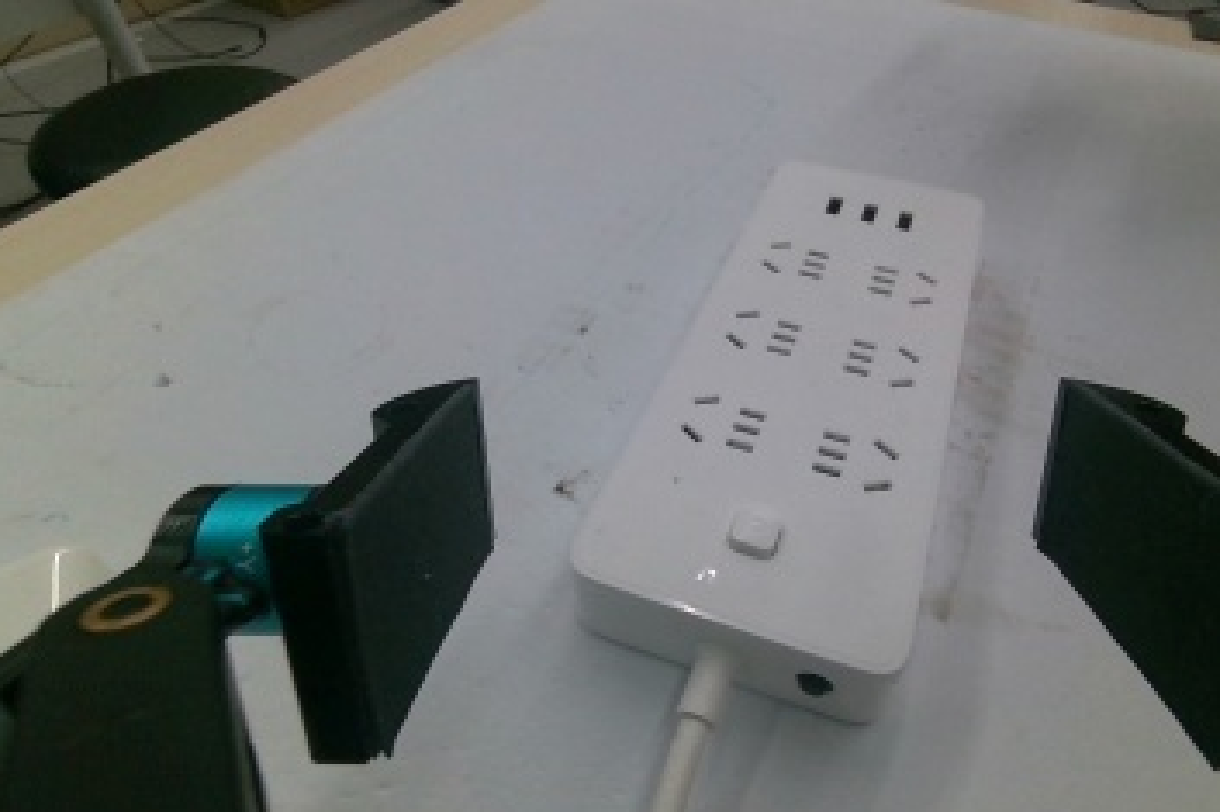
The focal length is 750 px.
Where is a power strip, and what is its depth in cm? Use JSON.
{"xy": [755, 530], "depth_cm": 19.1}
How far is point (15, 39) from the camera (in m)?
1.85
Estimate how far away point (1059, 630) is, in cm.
20.7
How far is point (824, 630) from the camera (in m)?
0.17
